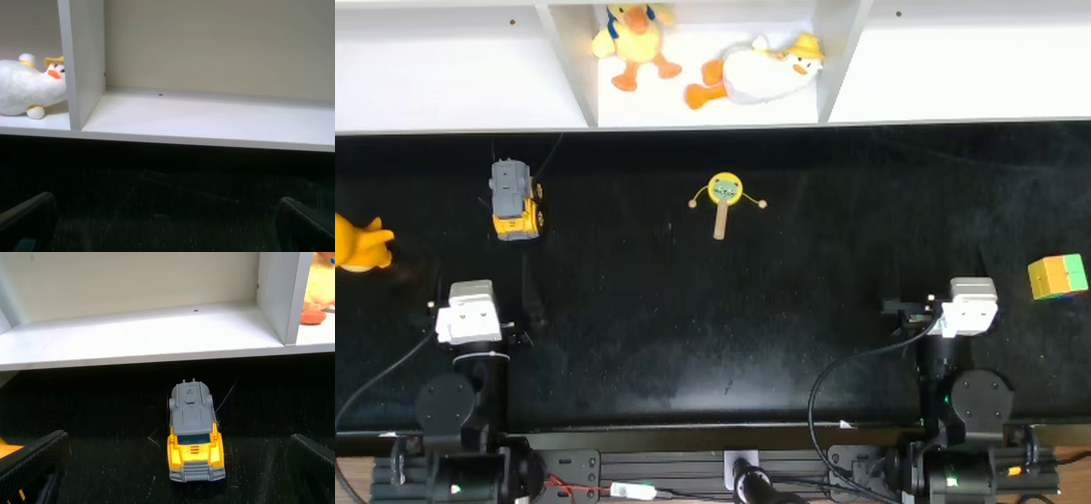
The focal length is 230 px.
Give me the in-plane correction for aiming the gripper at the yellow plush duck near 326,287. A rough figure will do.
212 mm right and 48 mm up
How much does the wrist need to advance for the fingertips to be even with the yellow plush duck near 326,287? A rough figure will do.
287 mm
